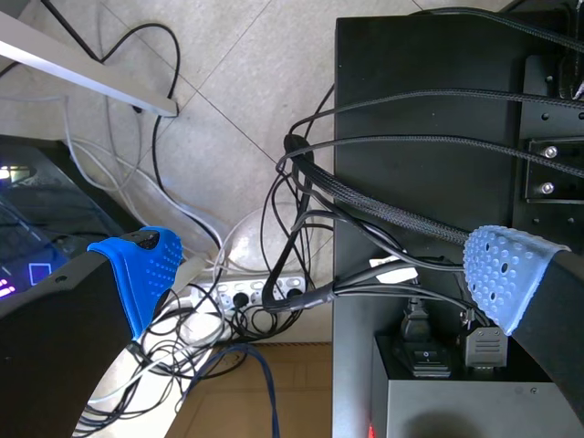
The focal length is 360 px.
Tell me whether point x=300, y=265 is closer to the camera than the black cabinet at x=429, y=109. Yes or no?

no

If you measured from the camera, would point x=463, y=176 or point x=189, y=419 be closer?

point x=463, y=176

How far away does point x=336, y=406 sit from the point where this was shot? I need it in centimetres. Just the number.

36.9

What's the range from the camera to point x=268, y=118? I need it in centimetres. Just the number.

78.8

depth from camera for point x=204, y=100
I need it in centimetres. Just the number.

79.0

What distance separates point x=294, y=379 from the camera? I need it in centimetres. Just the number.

69.5

